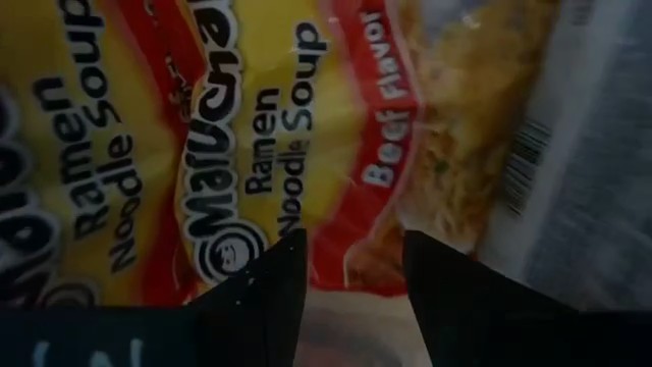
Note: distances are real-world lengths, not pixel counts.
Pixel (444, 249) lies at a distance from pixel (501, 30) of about 85 mm.
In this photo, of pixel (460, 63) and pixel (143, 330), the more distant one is pixel (460, 63).
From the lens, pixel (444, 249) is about 85 mm away.
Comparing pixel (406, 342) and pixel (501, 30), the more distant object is pixel (406, 342).
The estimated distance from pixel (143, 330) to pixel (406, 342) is 183 mm.
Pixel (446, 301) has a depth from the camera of 74 mm.
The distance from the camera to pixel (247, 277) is 69 mm.
